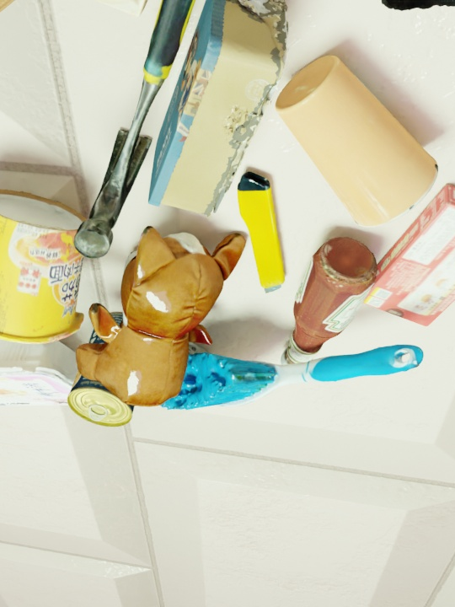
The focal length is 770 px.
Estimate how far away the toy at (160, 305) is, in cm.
78.0
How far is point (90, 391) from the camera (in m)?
0.850
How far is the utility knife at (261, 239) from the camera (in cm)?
74.3
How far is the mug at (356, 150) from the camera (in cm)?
60.4
